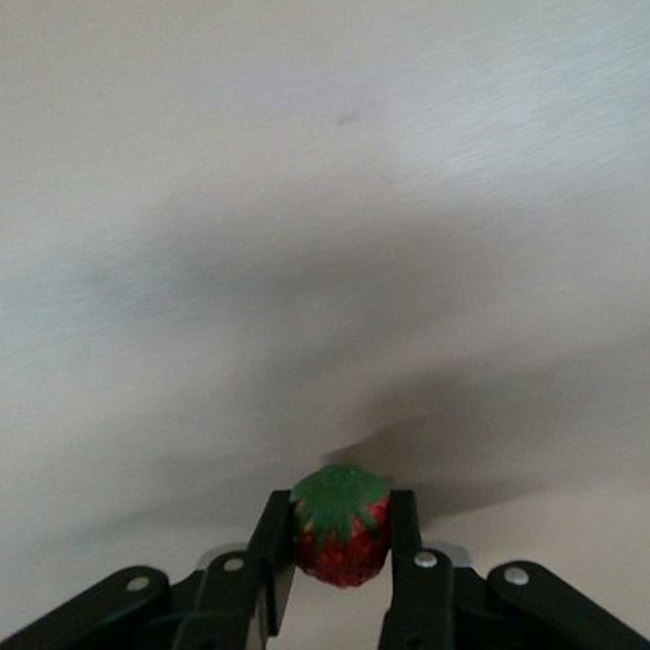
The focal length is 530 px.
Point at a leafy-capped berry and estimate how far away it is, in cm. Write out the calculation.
Position in the image: (340, 526)
Opposite edges: (338, 585), (341, 465)
Size in pixels = sqrt((341 - 338)**2 + (585 - 465)**2) = 120 px
Physical size ~ 3.2 cm
Depth = focal length * physical size / size in pixels = 530 * 3.2 / 120 = 14.1 cm
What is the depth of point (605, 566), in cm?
17.3
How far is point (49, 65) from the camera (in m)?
0.147
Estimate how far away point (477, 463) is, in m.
0.167
